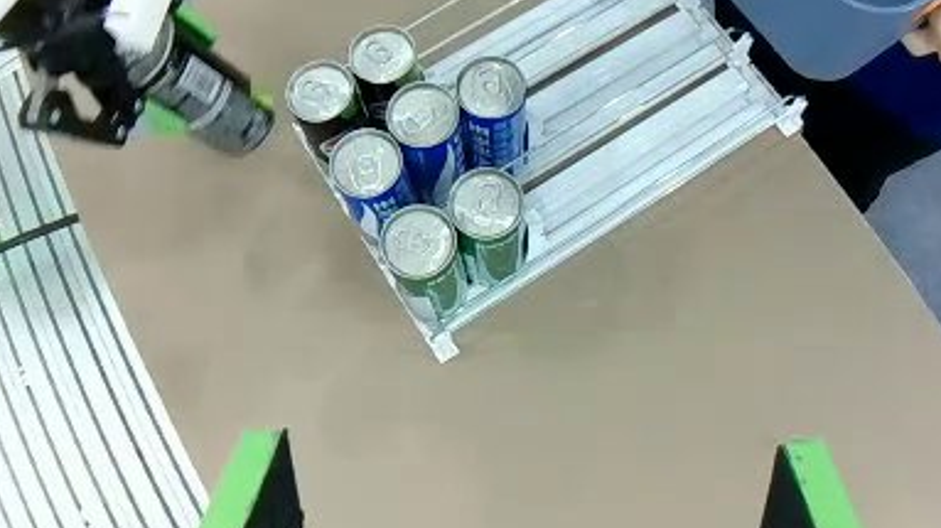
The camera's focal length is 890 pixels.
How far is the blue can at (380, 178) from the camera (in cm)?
61.2
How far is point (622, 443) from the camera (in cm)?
67.7
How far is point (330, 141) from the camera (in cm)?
67.4
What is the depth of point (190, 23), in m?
0.488
